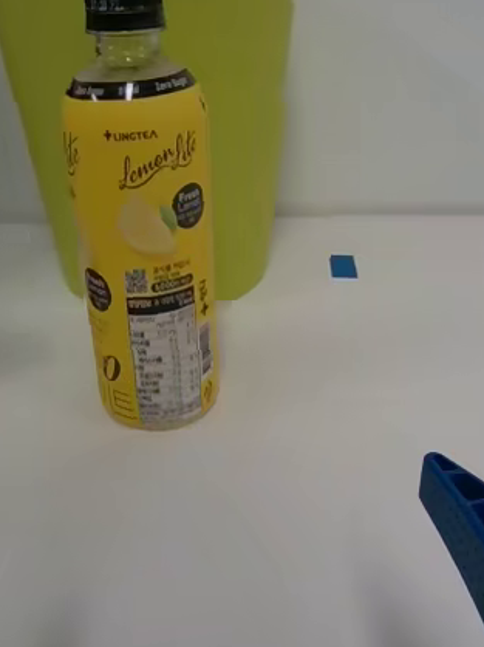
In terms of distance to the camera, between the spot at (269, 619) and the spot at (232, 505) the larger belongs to the spot at (232, 505).
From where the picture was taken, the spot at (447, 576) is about 239 mm away.
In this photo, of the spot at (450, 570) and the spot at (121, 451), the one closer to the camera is the spot at (450, 570).
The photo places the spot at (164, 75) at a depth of 233 mm.
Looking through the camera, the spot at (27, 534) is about 253 mm away.
